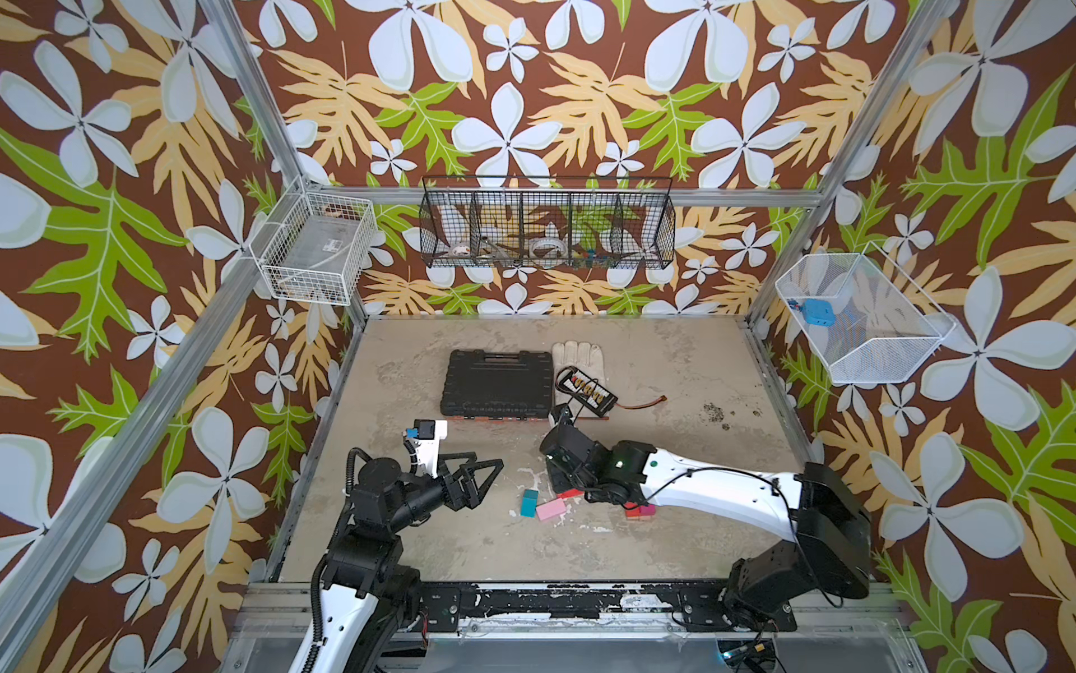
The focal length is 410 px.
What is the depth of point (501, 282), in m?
1.175
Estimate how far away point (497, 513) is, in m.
0.873
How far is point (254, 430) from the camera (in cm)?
80.0
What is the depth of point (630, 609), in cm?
76.7
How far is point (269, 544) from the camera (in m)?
0.854
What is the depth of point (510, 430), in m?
0.986
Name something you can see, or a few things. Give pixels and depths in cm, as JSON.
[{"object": "pink block", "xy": [553, 508], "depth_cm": 86.7}, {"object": "black base rail", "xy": [687, 607], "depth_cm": 75.6}, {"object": "teal block", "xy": [528, 508], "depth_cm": 86.9}, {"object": "red black power cable", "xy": [663, 398], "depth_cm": 104.6}, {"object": "black red tool case", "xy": [476, 385], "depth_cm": 101.2}, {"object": "black wire basket", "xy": [523, 221], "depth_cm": 98.2}]
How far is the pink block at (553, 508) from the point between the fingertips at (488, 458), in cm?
23.9
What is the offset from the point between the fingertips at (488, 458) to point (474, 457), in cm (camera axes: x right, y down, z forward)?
-3.0, 0.8, 3.7
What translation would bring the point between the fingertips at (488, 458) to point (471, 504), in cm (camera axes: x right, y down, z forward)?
-1.4, 4.6, -9.6
